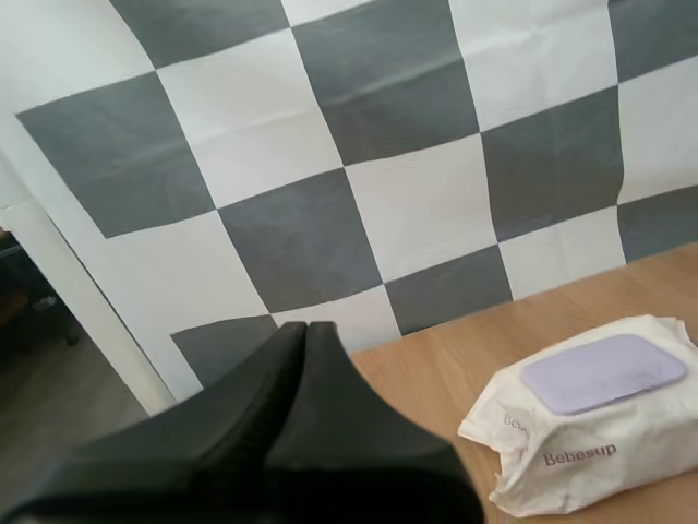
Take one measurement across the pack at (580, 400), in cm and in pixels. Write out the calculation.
Real size ≈ 12.3 cm
Edge pixels: (560, 342), (614, 493)
Apparent size = √((614 − 560)² + (493 − 342)²) = 160 px
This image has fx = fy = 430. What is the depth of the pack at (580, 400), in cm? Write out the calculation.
Depth = focal length × real size ÷ apparent size = 430 × 12.3 ÷ 160 = 33.1 cm
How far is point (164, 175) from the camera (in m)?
0.466
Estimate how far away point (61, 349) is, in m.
2.022
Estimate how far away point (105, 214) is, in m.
0.481
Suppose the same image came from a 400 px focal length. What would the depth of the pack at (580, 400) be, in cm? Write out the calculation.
Depth = focal length × real size ÷ apparent size = 400 × 12.3 ÷ 160 = 30.8 cm
